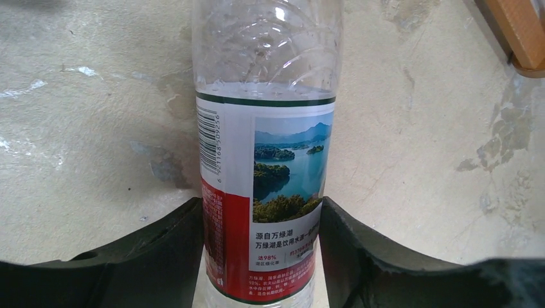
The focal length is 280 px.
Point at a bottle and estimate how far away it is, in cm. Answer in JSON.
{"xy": [267, 42], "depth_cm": 10.0}
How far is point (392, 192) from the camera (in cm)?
23.8
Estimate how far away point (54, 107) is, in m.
0.122
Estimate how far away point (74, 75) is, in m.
0.121
